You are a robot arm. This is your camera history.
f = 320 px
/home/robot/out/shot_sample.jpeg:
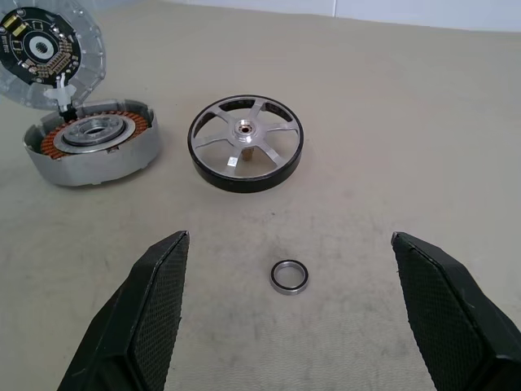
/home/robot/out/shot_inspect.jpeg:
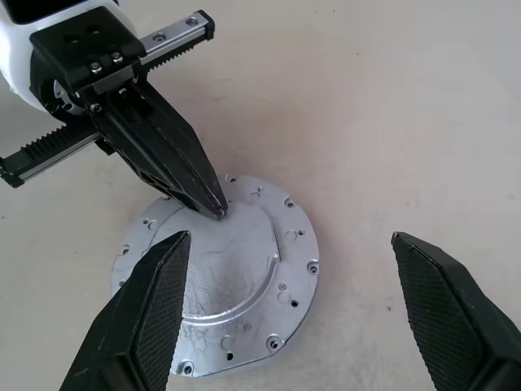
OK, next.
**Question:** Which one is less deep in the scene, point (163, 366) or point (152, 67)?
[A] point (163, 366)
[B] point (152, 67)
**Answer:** [A] point (163, 366)

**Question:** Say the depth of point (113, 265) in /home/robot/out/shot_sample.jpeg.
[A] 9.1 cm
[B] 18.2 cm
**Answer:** [B] 18.2 cm

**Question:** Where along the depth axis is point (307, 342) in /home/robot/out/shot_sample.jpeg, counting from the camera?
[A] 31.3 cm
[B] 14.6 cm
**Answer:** [B] 14.6 cm

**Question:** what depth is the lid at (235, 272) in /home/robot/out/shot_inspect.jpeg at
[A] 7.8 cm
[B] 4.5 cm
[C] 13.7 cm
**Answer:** [C] 13.7 cm

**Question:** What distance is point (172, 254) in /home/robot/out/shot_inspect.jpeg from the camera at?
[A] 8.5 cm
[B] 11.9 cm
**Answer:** [A] 8.5 cm

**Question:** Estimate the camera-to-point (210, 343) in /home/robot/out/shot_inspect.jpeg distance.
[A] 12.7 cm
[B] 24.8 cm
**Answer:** [A] 12.7 cm

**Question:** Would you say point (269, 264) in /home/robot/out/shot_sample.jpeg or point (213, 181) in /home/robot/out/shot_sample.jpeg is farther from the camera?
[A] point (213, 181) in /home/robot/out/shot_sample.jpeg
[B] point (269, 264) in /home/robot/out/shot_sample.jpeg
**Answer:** [A] point (213, 181) in /home/robot/out/shot_sample.jpeg

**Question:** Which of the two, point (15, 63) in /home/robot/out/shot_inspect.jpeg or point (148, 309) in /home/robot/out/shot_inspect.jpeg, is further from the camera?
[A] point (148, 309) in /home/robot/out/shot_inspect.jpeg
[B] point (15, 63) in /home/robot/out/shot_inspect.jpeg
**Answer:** [B] point (15, 63) in /home/robot/out/shot_inspect.jpeg

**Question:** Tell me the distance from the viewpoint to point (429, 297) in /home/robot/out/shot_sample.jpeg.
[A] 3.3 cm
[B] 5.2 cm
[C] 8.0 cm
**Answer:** [C] 8.0 cm

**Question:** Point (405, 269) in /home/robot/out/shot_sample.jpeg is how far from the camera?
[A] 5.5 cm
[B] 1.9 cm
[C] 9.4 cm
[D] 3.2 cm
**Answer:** [C] 9.4 cm

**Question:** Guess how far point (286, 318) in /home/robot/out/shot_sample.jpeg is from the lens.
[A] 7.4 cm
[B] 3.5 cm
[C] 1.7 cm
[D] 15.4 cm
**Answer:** [D] 15.4 cm

